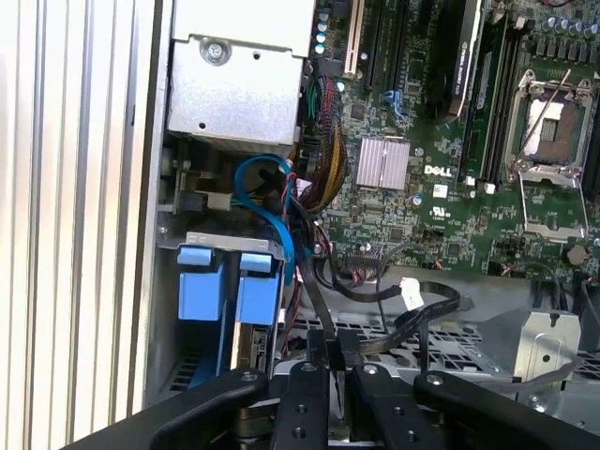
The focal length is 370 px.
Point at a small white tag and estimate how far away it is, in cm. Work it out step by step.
Position in the image: (410, 292)
Opposite edges: (407, 278), (415, 308)
Size in pixels = sqrt((415 - 407)^2 + (308 - 278)^2) = 31 px
Real size: about 2.0 cm
Depth = focal length * real size / size in pixels = 370 * 2.0 / 31 = 23.9 cm
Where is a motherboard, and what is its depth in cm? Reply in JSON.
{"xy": [450, 187], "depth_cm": 34.1}
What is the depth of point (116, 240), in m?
0.351
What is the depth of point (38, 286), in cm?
35.2
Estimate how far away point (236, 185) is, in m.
0.258
